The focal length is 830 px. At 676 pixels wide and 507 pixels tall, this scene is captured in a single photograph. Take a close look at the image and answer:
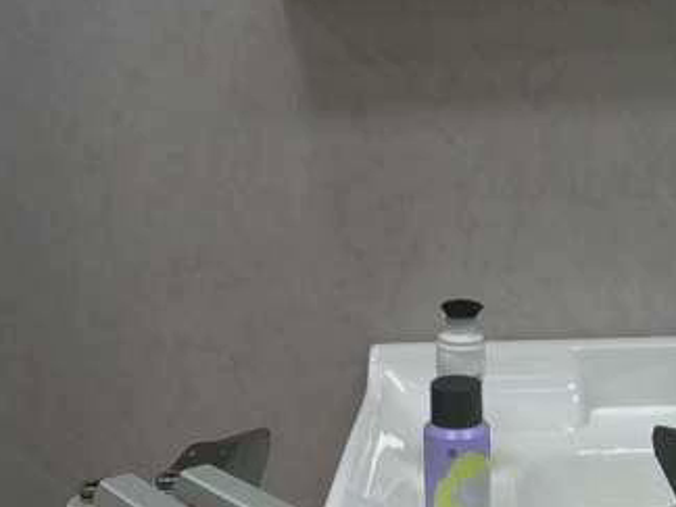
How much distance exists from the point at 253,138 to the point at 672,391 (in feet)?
1.581

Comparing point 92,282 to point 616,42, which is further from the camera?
point 92,282

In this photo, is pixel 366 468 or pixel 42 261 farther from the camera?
pixel 42 261

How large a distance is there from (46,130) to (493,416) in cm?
52.2

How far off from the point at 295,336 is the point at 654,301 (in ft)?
1.197

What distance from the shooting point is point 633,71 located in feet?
2.477

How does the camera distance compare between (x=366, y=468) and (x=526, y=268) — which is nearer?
(x=366, y=468)

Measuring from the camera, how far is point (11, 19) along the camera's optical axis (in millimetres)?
825

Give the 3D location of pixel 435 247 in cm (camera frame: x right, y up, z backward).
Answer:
(9.9, 0.6, -80.6)

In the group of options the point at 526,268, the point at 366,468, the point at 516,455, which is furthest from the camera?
the point at 526,268

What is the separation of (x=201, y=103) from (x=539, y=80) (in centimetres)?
33.1

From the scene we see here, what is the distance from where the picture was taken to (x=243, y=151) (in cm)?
81.6

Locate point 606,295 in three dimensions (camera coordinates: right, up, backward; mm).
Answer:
(270, -42, -790)

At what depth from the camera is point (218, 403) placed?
0.861 meters

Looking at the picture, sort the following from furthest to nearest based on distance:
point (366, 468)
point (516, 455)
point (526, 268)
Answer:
point (526, 268)
point (516, 455)
point (366, 468)

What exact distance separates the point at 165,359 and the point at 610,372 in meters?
0.452

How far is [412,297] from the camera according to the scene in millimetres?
817

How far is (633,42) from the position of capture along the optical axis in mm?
751

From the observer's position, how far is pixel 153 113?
0.822 m

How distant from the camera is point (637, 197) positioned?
772 millimetres

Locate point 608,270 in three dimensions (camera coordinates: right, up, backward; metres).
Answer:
(0.271, -0.017, -0.786)

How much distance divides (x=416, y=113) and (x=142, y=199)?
0.287 m

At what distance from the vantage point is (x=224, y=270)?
837mm
